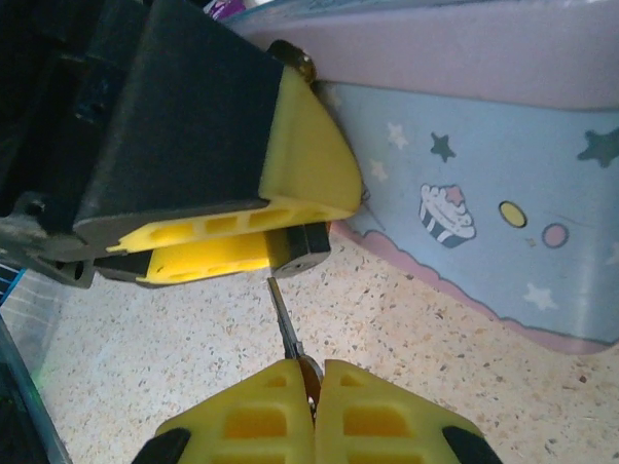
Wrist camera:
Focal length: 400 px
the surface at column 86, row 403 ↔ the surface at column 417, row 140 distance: 31.7 centimetres
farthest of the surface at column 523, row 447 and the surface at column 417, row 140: the surface at column 523, row 447
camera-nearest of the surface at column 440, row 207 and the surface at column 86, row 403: the surface at column 440, row 207
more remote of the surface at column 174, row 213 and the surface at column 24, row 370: the surface at column 24, row 370
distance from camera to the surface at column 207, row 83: 8.6 centimetres
